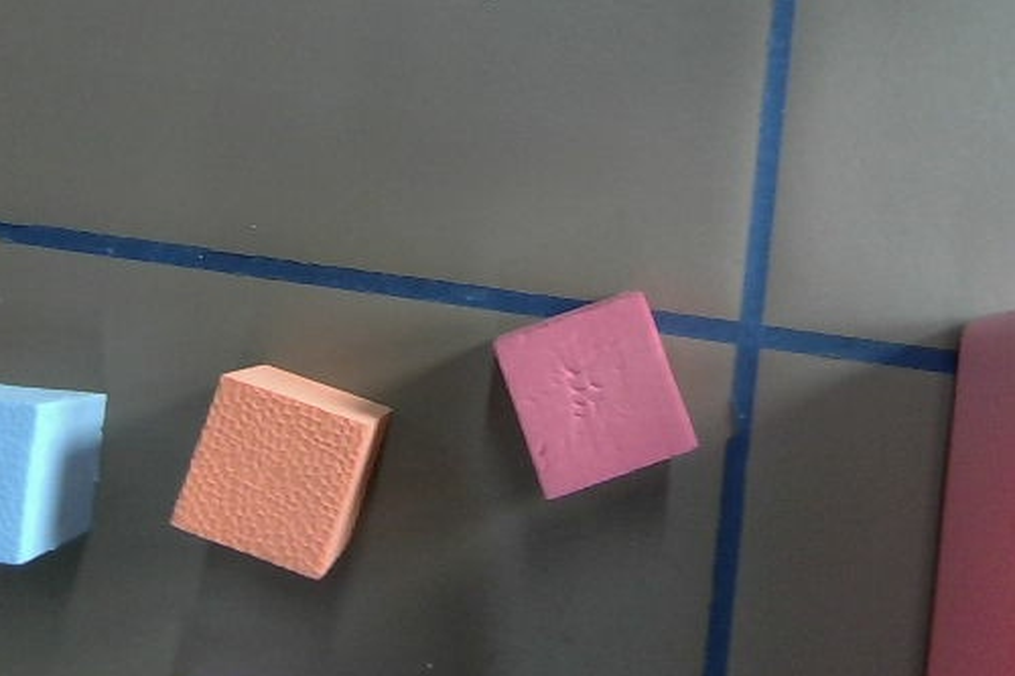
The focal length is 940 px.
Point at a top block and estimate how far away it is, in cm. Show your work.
Pixel: (591, 380)
Edges: (566, 313), (622, 474)
Span in pixels = √((622 − 566)² + (474 − 313)²) = 170 px
Actual span ≈ 6.3 cm
Distance from the camera = focal length × actual span ÷ span in pixels = 940 × 6.3 ÷ 170 = 34.8 cm
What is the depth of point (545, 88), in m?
0.424
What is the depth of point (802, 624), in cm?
39.2
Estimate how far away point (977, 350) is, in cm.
38.2
